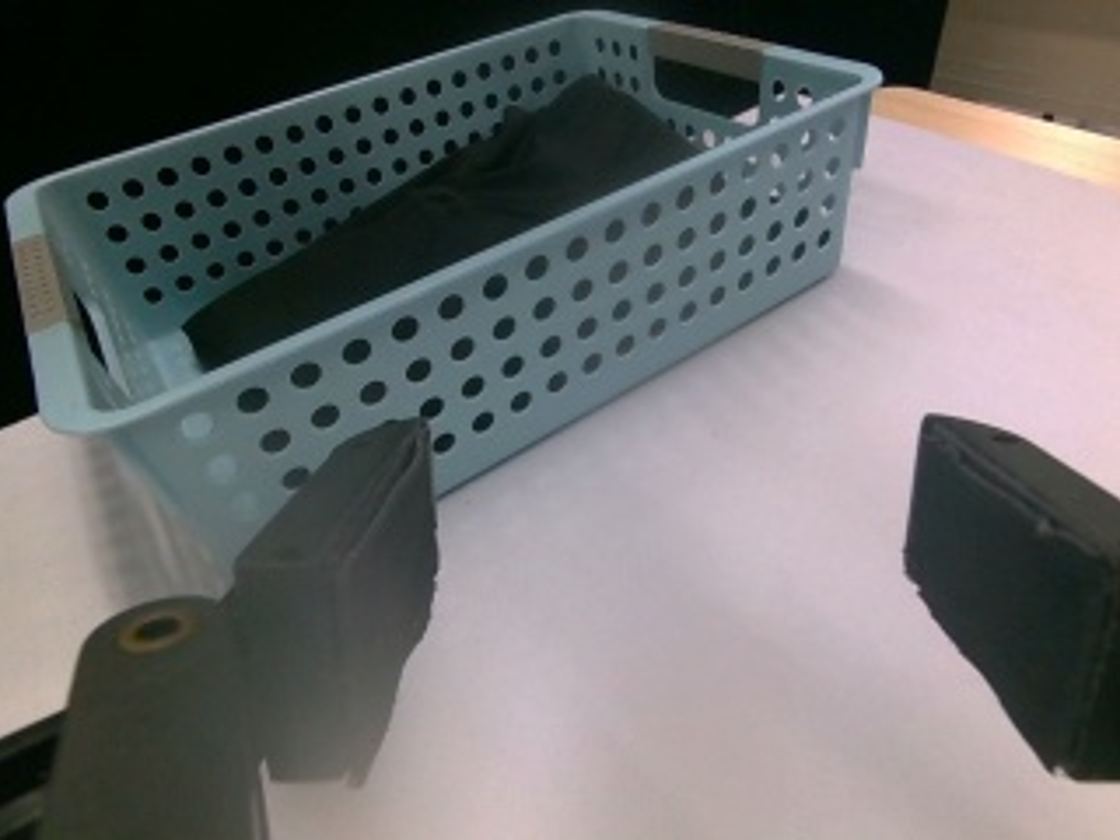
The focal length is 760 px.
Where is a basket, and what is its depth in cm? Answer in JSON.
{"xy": [540, 323], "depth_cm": 24.5}
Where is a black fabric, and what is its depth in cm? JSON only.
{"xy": [565, 152], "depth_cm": 38.3}
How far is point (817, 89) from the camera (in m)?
0.301
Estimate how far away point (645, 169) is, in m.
0.365
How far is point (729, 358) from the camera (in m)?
0.301
